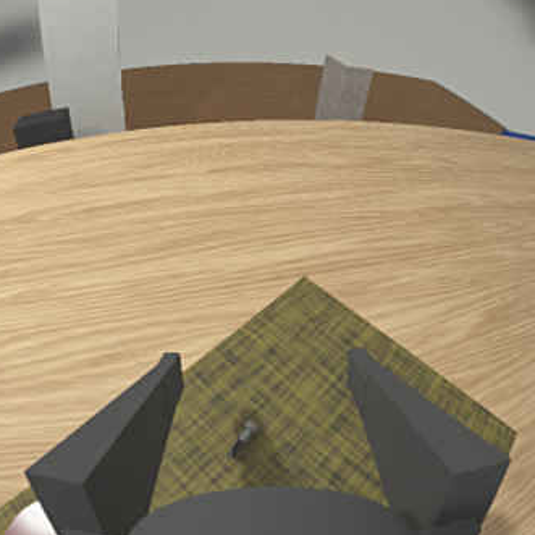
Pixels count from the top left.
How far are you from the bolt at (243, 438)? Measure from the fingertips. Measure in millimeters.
65 millimeters
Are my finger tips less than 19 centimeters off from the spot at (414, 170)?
no
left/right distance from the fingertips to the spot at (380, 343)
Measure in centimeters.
right: 9.1 centimeters
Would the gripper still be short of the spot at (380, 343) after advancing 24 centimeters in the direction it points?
no
